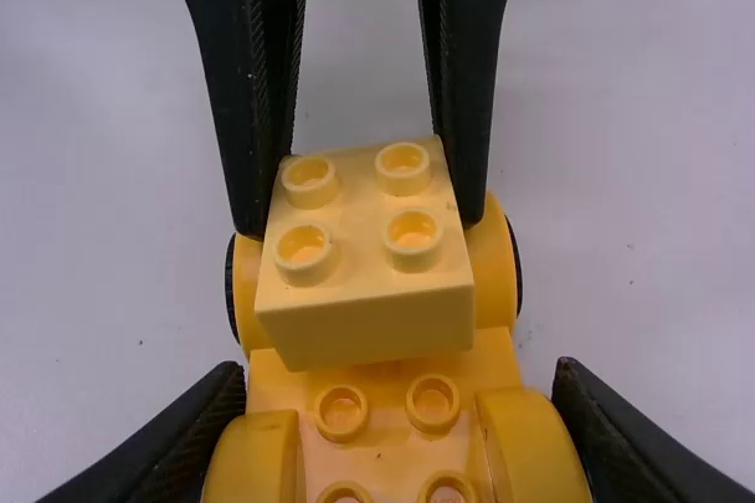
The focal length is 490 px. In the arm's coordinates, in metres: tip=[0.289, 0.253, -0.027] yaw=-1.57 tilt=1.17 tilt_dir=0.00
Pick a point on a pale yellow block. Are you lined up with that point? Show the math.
Pale yellow block: at (368, 332)
Going straight down, the gripper lands at: (398, 389)
Gap right in the picture ≈ -0.005 m
Gap up in the picture ≈ 0.001 m
Picture right, in the arm's axes = (cos(yaw), sin(yaw)) = (cos(-1.57), sin(-1.57)) = (0.001, -1.000)
Picture up, in the arm's axes = (-sin(yaw), cos(yaw)) = (1.000, 0.001)
Move = gap right × picture right + gap up × picture up = -0.005 × (0.001, -1.000) + 0.001 × (1.000, 0.001) = (0.001, 0.005) m
Goal = tip + move = (0.289, 0.253) + (0.001, 0.005) = (0.290, 0.258) m
Distance to move = √(0.001² + 0.005²) = 0.005 m
Lined up (within 0.02 m)? 0.005 < 0.02, so yes
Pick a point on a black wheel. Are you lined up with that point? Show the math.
Black wheel: at (518, 273)
Going straight down, the gripper lands at: (398, 389)
Gap right in the picture ≈ 0.026 m
Gap up in the picture ≈ 0.023 m
Picture right, in the arm's axes = (cos(yaw), sin(yaw)) = (cos(-1.57), sin(-1.57)) = (0.001, -1.000)
Picture up, in the arm's axes = (-sin(yaw), cos(yaw)) = (1.000, 0.001)
Move = gap right × picture right + gap up × picture up = 0.026 × (0.001, -1.000) + 0.023 × (1.000, 0.001) = (0.023, -0.026) m
Goal = tip + move = (0.289, 0.253) + (0.023, -0.026) = (0.312, 0.227) m
Distance to move = √(0.023² + (-0.026)²) = 0.035 m
Lined up (within 0.02 m)? 0.035 ≥ 0.02, so no
